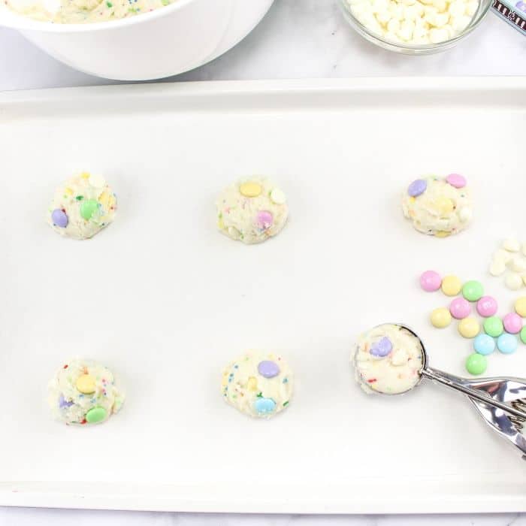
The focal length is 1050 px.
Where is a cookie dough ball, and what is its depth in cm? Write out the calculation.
Position in the image: (83, 393)
Edges: (49, 390), (123, 397)
Size in the image = √((123 - 49)² + (397 - 390)²) = 74 px
Actual size ≈ 4.3 cm
Depth = focal length × actual size / size in the image = 1050 × 4.3 / 74 = 61.0 cm
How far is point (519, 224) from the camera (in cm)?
62.8
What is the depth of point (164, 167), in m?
0.65
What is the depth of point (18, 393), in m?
0.63
